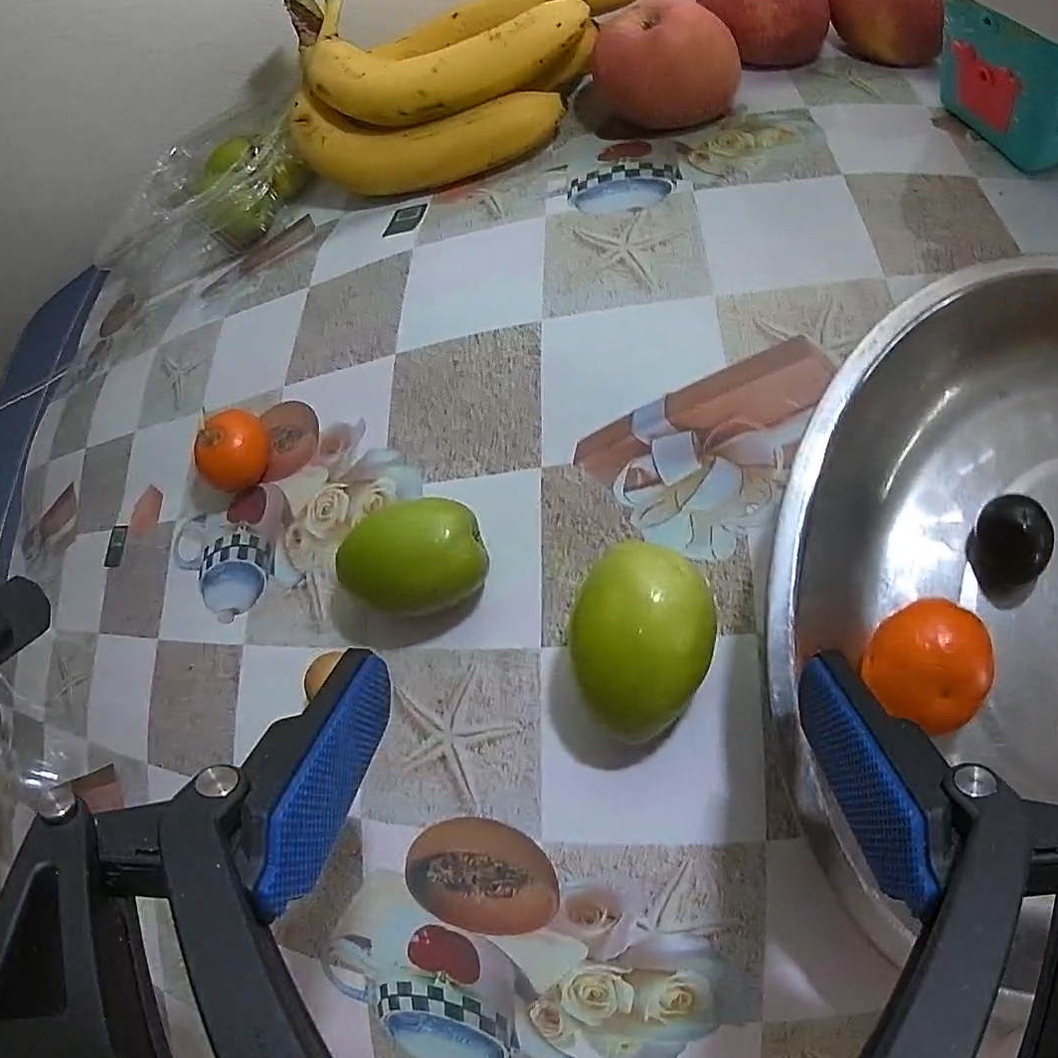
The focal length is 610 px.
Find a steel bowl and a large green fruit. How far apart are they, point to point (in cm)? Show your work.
Steel bowl: at (802, 568), depth ~ 14.7 cm
Large green fruit: at (643, 642), depth ~ 14.8 cm
Offset in the image plane ~ 4.4 cm
Depth offset = 14.8 - 14.7 = 0.1 cm
Total distance = sqrt(offset in the image plane**2 + depth offset**2) = sqrt(4.4**2 + 0.1**2) = 4.4 cm
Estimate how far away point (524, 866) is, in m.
0.163
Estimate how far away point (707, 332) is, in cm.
21.3
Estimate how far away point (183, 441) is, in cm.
28.1
